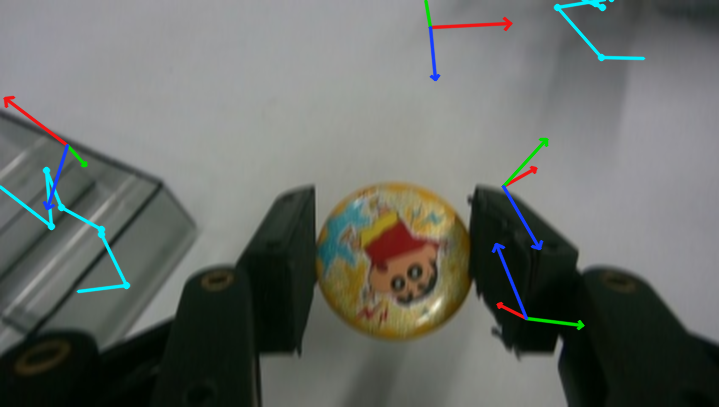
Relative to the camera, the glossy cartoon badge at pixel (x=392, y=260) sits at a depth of 8.8 centimeters.
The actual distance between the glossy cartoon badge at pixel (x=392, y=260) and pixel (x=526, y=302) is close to 3.1 centimeters.
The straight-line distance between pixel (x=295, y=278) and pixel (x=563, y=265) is 5.2 centimeters.
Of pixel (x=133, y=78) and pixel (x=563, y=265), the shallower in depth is pixel (x=563, y=265).
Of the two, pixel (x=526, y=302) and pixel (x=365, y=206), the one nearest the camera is pixel (x=526, y=302).
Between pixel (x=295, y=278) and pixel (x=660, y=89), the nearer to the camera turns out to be pixel (x=295, y=278).
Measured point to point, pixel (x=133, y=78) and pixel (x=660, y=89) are 31.3 centimeters apart.
